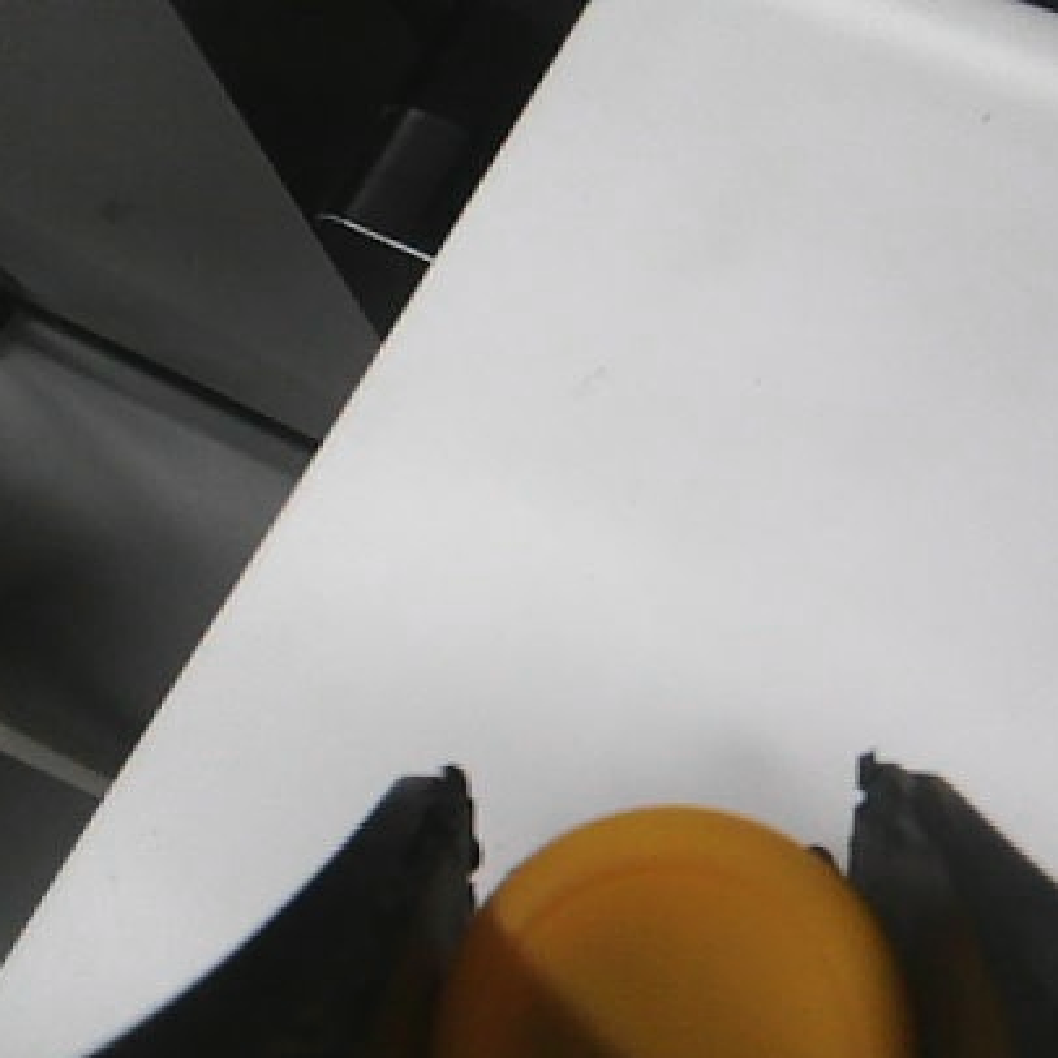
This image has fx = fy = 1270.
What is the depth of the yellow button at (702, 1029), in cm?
10.0
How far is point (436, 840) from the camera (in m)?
0.110
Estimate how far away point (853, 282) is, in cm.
19.9
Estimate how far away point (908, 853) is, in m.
0.110
